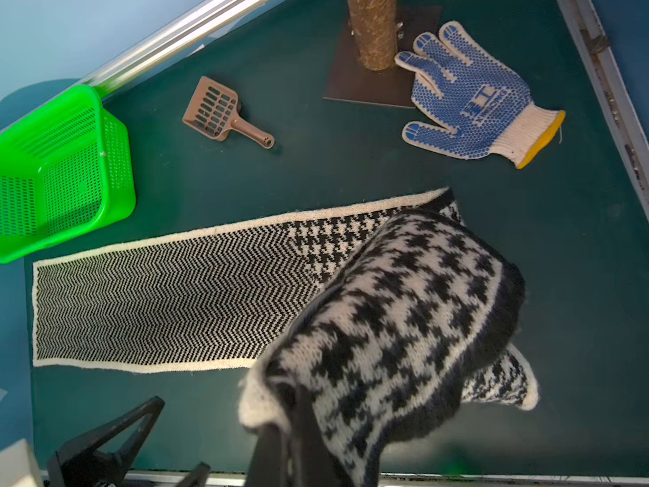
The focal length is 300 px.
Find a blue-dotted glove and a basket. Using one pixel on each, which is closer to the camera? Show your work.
Blue-dotted glove: at (469, 93), depth ≈ 39.7 cm
Basket: at (58, 174), depth ≈ 71.1 cm
Compare the depths: 39.7 < 71.1
Closer: blue-dotted glove
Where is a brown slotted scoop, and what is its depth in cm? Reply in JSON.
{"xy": [210, 117], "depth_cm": 55.0}
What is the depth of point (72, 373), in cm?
66.4
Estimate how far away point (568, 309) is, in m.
0.349
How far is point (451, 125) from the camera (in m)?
0.405
